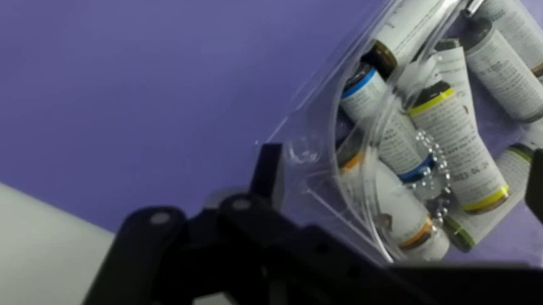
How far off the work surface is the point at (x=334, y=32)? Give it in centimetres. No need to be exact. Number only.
0
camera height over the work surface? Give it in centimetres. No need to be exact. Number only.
22
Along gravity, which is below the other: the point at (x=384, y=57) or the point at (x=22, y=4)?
point at (x=22, y=4)
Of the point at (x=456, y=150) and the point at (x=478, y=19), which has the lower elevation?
point at (x=478, y=19)
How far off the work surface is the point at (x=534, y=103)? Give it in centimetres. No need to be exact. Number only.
3
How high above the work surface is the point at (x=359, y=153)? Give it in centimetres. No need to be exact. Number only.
2
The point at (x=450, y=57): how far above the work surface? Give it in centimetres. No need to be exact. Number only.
3
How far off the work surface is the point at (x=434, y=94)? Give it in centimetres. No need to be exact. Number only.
4
